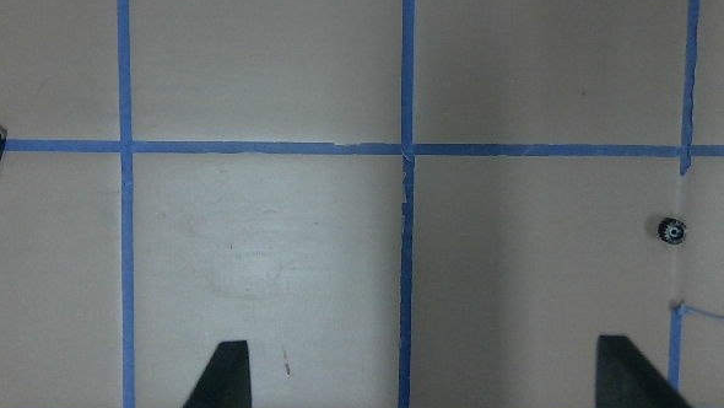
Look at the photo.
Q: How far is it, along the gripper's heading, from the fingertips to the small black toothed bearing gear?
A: 330 mm.
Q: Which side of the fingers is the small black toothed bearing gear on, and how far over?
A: Right 241 mm.
